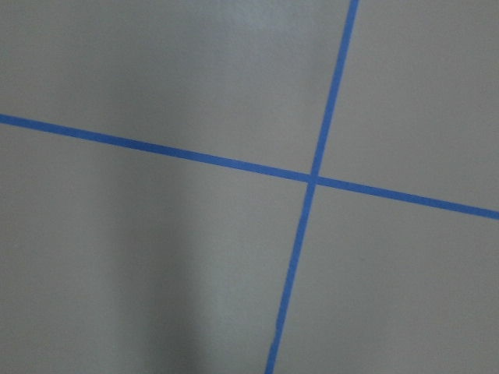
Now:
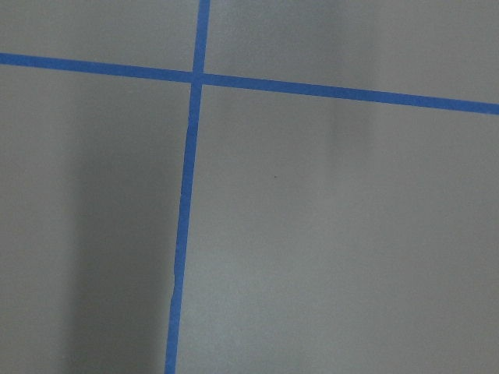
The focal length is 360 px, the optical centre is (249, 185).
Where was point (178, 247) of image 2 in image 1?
[282, 308]
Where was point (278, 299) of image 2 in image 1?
[354, 353]
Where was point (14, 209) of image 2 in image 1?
[157, 269]
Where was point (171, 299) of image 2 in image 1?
[273, 347]
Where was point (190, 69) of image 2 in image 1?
[308, 172]
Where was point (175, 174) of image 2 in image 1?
[286, 251]
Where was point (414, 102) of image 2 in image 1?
[474, 211]
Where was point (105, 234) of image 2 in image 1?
[227, 294]
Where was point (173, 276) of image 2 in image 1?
[276, 330]
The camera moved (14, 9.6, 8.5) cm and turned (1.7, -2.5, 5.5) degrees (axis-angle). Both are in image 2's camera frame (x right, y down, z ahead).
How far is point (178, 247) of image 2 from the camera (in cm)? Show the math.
In image 1: (282, 308)
Lens distortion: small
Without the rotation = (282, 308) rotated by (-1.7, 2.5, -5.5) degrees = (311, 316)
Disparity in x = 311 − 178 = 133 px
Pixels from centre = 311 − 249 = 62 px
Depth = (focal length × move right − pixels from centre × move ahead) / disparity = (360 × 14 − 62 × 8.5) / 133 = (5040 − 527) / 133 = 4513 / 133 = 33.9 cm
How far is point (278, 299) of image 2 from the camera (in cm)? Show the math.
In image 1: (354, 353)
Lens distortion: small
Without the rotation = (354, 353) rotated by (-1.7, 2.5, -5.5) degrees = (390, 357)
Disparity in x = 390 − 278 = 112 px
Pixels from centre = 390 − 249 = 141 px
Depth = (focal length × move right − pixels from centre × move ahead) / disparity = (360 × 14 − 141 × 8.5) / 112 = (5040 − 1198.5) / 112 = 3841.5 / 112 = 34.3 cm
